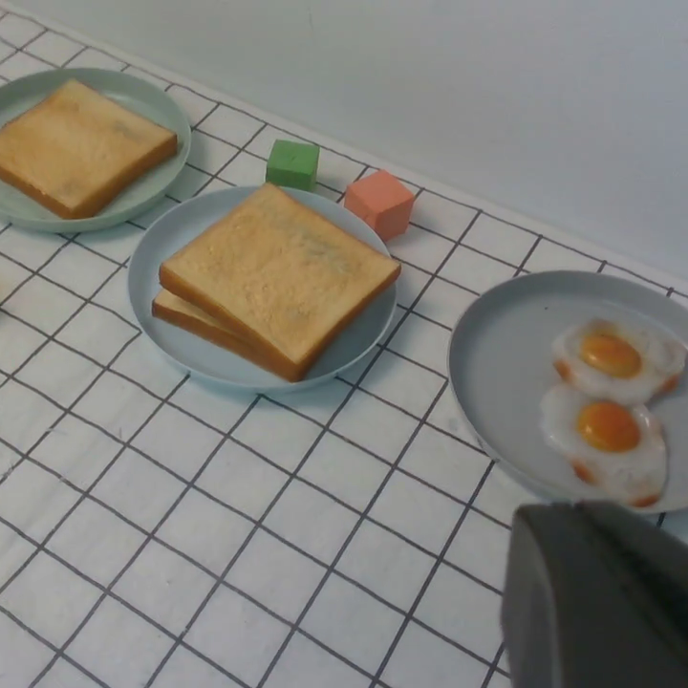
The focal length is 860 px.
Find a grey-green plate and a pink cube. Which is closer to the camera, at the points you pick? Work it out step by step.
Grey-green plate: pixel (12, 98), depth ~ 75.0 cm
Pink cube: pixel (378, 202), depth ~ 63.3 cm
Depths: 63.3 < 75.0
Closer: pink cube
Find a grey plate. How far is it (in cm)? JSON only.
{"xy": [509, 326], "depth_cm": 60.0}
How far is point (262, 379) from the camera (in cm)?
56.8
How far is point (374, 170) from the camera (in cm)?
70.8
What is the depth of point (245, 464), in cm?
53.3
